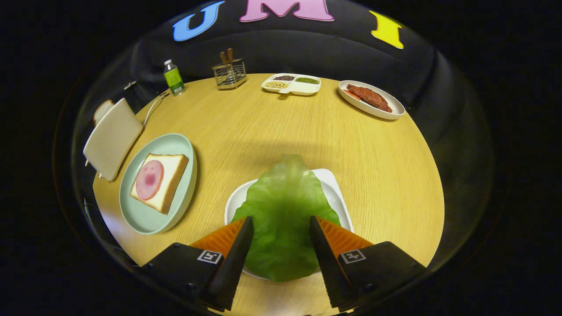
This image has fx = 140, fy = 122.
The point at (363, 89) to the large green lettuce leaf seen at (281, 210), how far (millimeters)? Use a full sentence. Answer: Measured point to point, the point at (363, 89) and the large green lettuce leaf seen at (281, 210) are 406 mm apart.
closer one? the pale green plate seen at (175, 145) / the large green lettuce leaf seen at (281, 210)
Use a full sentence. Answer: Comparing how far the pale green plate seen at (175, 145) and the large green lettuce leaf seen at (281, 210) are from the camera, the nearer is the large green lettuce leaf.
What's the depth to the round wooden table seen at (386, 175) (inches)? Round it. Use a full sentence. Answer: The range from the camera to the round wooden table seen at (386, 175) is 7 in.
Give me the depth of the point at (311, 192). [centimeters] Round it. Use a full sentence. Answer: The point at (311, 192) has a depth from the camera of 16 cm.
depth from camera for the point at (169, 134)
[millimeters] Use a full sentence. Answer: In this image, the depth of the point at (169, 134) is roughly 193 mm.
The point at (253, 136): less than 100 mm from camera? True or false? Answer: false
